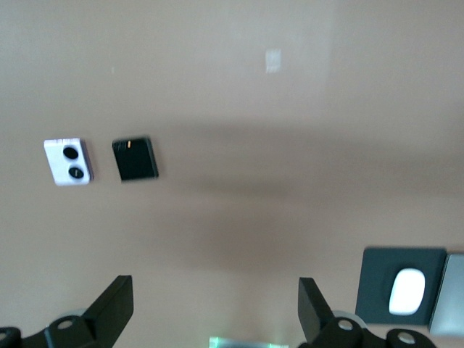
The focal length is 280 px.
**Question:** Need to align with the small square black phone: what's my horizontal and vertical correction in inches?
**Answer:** left by 7.0, up by 2.8

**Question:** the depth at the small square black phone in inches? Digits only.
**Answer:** 20.8

